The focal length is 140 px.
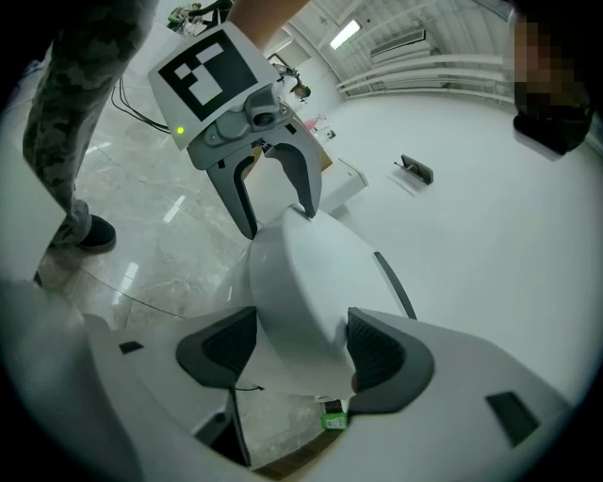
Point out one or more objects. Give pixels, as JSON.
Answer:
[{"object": "small green tag", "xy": [332, 422]}]

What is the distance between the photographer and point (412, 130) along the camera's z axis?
100.1 cm

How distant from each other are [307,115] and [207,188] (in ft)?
14.438

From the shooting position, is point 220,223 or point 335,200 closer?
point 220,223

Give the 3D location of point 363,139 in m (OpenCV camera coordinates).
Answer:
(0.779, -1.215, 1.462)

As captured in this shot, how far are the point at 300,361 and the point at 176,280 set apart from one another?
0.501m

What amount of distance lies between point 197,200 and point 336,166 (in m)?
0.962

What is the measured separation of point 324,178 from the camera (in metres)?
1.016

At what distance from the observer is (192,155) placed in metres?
0.107

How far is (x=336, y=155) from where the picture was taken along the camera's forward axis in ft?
5.434

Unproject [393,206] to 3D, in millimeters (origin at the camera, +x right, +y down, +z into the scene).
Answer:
(610, -208, 821)

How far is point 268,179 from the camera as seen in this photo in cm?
79.5

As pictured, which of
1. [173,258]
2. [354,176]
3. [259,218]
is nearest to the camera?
[173,258]

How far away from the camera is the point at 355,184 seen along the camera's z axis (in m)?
0.853

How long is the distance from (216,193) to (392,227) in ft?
3.595

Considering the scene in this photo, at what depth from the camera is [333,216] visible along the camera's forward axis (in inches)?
44.88

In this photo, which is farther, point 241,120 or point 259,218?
point 259,218

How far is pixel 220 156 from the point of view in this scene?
114 mm
